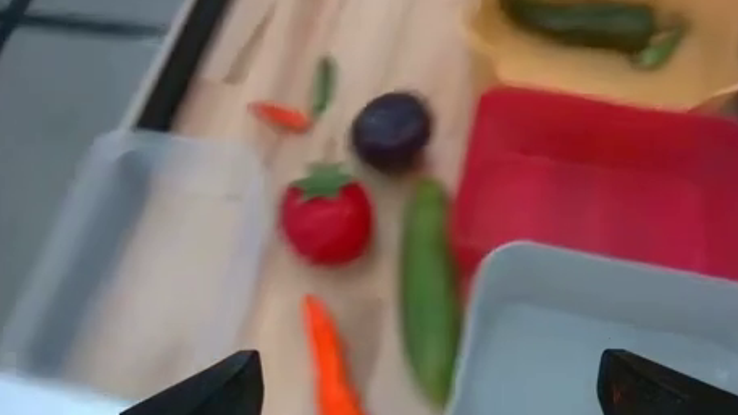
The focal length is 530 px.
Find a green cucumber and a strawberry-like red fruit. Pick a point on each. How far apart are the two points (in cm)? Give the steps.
Green cucumber: at (430, 306), depth ≈ 33.6 cm
Strawberry-like red fruit: at (325, 205), depth ≈ 34.4 cm
Difference across the image ≈ 9.4 cm
Depth difference = 34.4 − 33.6 = 0.8 cm
Straight-line distance = √(difference across the image² + depth difference²) = √(9.4² + 0.8²) = 9.4 cm
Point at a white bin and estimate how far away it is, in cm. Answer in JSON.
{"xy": [566, 304], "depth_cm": 35.3}
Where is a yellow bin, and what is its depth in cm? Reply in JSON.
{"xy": [721, 60], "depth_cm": 40.8}
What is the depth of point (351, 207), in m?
0.348
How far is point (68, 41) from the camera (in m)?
1.709
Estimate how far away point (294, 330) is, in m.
0.381
